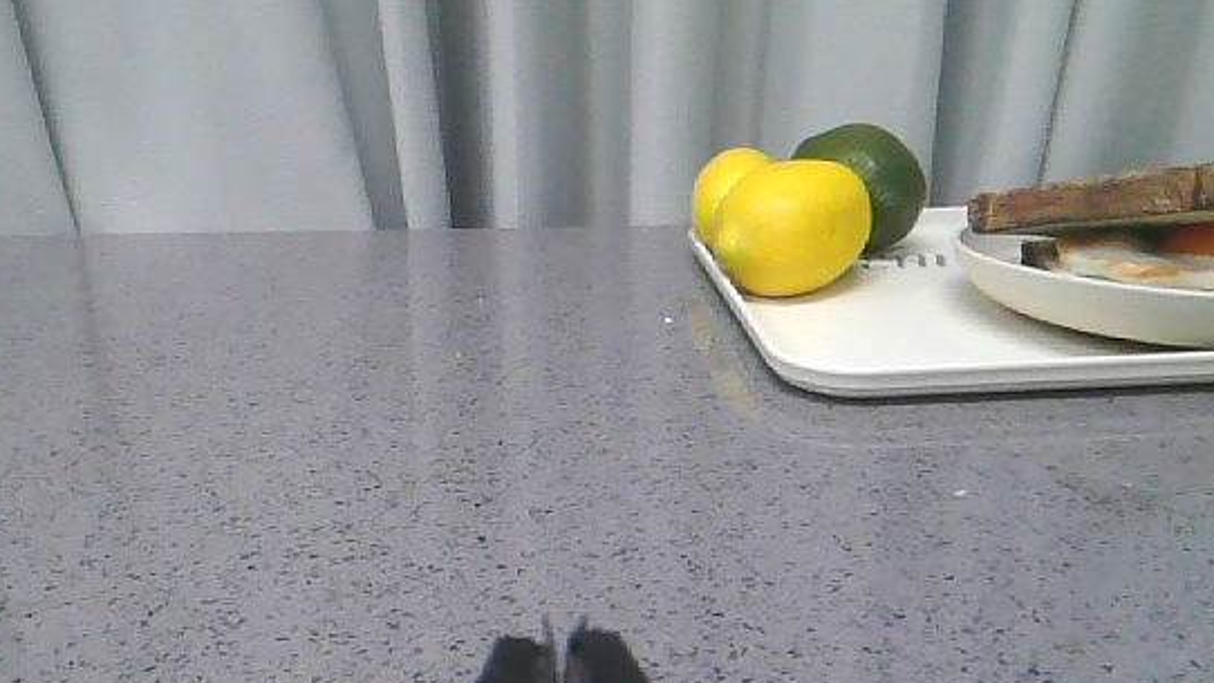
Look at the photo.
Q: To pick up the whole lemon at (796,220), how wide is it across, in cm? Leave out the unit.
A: 7.3
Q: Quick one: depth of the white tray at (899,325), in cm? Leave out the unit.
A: 48.7
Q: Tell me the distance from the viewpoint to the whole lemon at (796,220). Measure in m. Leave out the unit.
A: 0.501
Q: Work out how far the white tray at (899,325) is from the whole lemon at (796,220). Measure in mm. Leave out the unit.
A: 67
